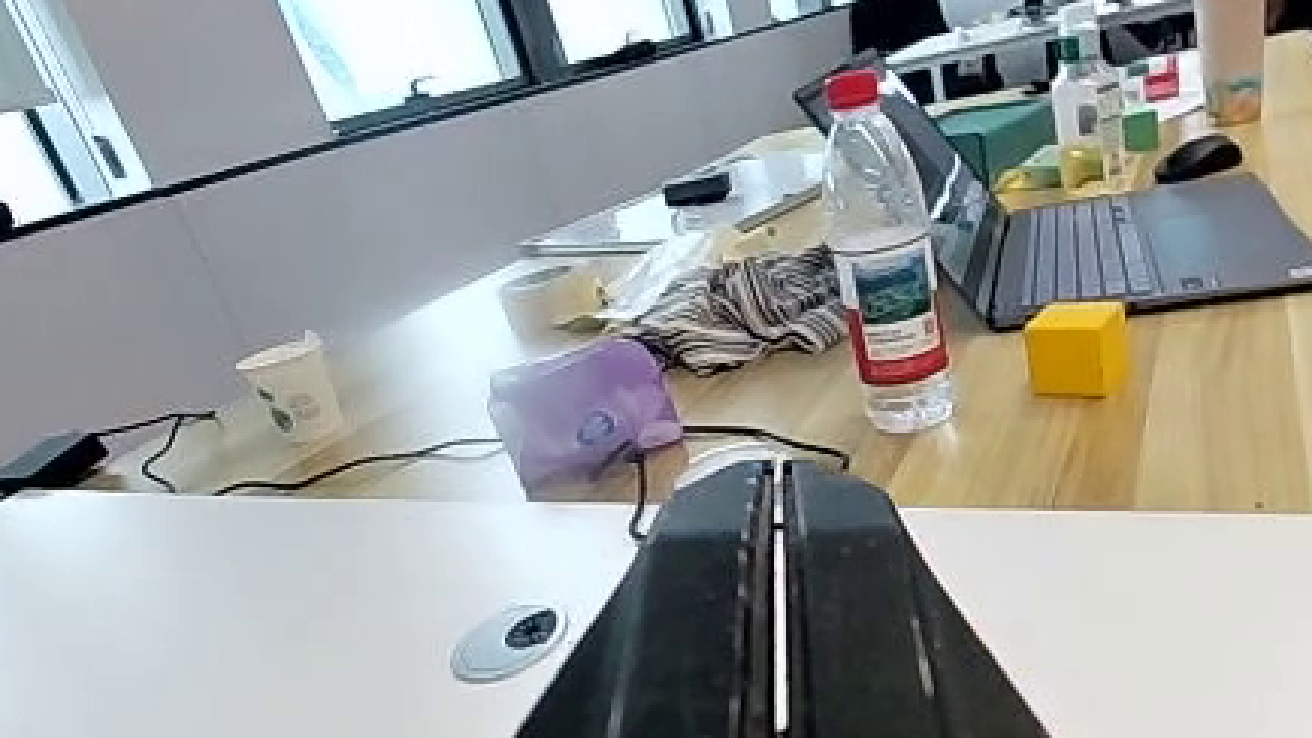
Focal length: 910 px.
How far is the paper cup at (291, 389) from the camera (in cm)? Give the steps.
Physical span ~ 8.9 cm
Opposite edges: (276, 349), (311, 439)
Apparent span = sqrt((311 - 276)**2 + (439 - 349)**2) = 97 px
Distance from the camera = focal length * physical span / apparent span = 910 * 8.9 / 97 = 83.5 cm
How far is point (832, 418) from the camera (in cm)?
66.0
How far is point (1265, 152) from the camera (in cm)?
101.1
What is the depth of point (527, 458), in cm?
64.7
